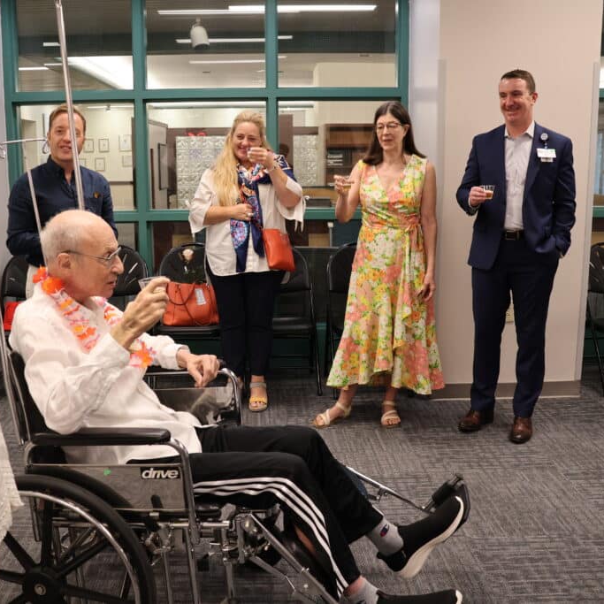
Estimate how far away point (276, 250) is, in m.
4.066
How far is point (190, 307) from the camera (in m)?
4.391
